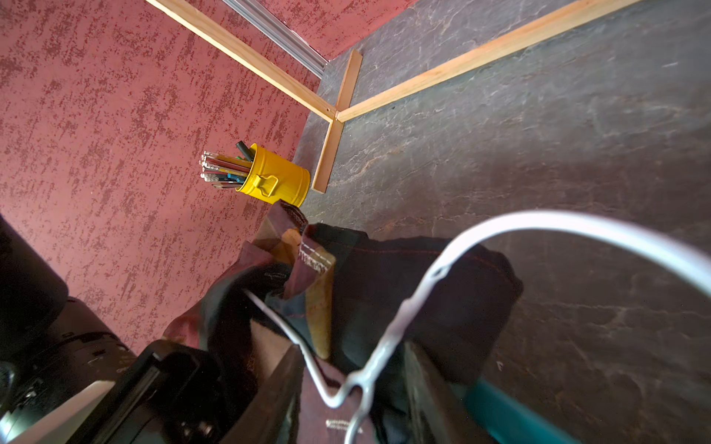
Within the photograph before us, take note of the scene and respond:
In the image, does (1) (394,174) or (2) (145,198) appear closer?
(1) (394,174)

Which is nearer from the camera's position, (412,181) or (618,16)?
(618,16)

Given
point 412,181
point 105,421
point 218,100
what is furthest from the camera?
point 218,100

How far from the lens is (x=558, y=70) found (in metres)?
0.206

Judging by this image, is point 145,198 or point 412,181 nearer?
point 412,181

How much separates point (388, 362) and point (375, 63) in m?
0.472

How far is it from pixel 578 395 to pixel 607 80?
0.654ft

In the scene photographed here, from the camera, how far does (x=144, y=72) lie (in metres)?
0.507

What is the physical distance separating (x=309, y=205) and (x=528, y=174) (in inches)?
14.08

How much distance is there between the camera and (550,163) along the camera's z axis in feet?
0.628

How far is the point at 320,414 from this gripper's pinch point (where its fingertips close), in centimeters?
3.6

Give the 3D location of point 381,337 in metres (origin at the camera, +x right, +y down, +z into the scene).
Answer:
(0.012, 0.042, 0.094)

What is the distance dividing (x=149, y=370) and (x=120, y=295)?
58.0 centimetres

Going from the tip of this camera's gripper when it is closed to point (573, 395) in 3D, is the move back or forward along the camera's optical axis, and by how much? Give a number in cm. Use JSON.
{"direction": "forward", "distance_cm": 5.2}

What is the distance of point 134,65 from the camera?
0.496 m

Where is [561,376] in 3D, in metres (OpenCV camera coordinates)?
(0.129, 0.091, 0.153)

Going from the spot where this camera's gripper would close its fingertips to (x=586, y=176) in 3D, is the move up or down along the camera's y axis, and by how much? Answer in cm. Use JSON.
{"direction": "up", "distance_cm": 7.7}

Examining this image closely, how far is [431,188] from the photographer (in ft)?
0.888

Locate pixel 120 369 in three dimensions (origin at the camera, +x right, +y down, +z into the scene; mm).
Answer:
(-133, 82, 144)

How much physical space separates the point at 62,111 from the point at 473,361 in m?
0.713

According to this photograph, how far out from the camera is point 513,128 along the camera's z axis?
0.727 ft

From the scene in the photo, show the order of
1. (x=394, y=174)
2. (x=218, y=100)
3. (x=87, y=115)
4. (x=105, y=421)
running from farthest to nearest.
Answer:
1. (x=218, y=100)
2. (x=87, y=115)
3. (x=394, y=174)
4. (x=105, y=421)

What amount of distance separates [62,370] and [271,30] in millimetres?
684

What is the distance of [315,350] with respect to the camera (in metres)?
0.115

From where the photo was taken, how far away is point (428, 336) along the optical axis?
0.297ft

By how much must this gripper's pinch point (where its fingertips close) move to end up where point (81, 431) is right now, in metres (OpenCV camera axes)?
(-0.125, 0.041, 0.019)

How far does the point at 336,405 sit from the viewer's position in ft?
0.333
